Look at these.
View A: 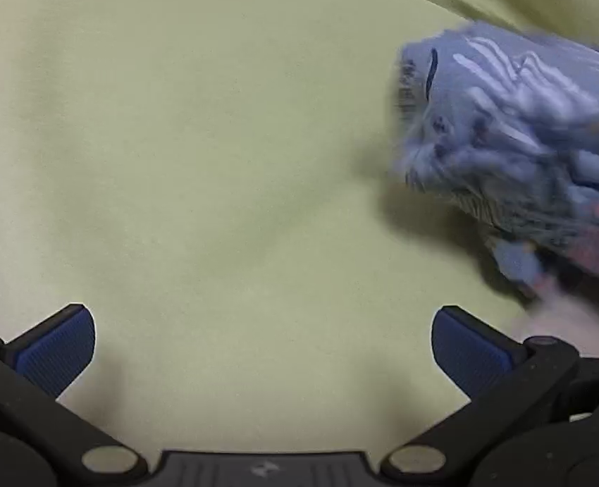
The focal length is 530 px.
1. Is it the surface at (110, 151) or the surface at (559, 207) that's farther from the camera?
surface at (110, 151)
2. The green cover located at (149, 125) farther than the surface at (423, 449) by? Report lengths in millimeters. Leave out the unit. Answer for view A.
239
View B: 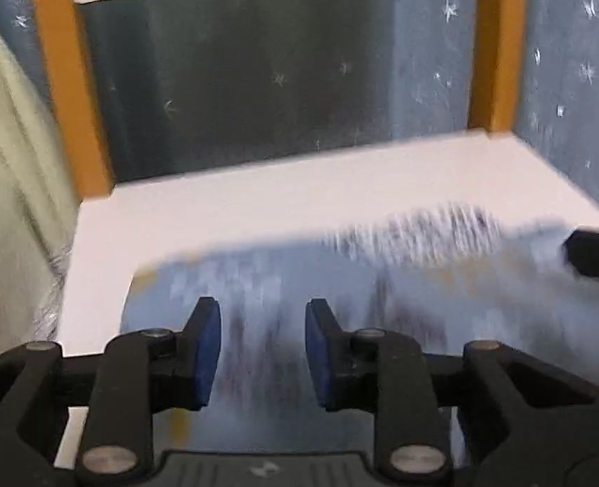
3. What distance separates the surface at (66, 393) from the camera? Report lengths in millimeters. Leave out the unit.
92
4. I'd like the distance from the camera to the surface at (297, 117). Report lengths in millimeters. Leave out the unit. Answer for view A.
356
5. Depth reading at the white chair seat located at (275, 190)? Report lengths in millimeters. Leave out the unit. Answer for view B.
393
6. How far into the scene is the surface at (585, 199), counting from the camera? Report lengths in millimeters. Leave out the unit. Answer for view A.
218
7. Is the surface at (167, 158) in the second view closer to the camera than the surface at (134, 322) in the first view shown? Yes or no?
No
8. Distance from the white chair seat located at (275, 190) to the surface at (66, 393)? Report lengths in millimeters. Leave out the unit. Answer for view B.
310
